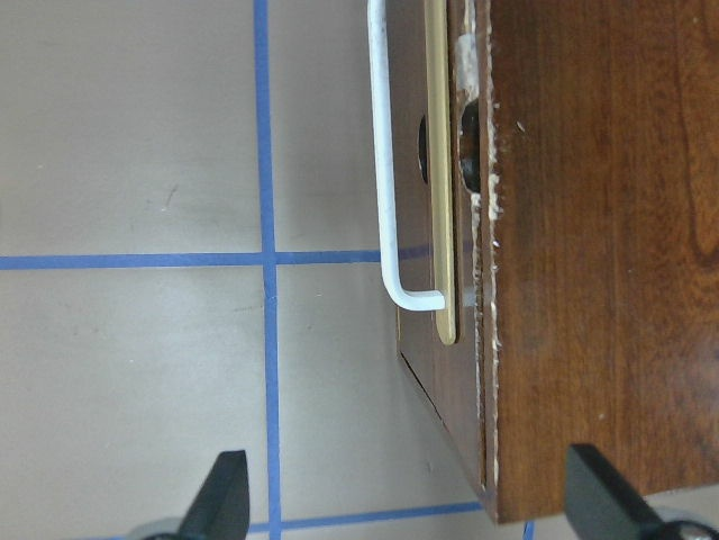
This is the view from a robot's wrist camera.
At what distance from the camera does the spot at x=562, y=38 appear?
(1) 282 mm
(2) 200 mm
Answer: 2
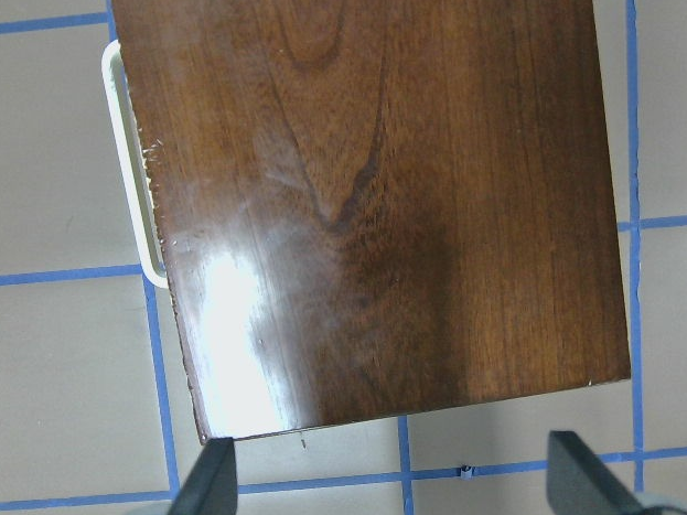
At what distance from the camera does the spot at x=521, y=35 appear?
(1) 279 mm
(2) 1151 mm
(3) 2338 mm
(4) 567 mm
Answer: 1
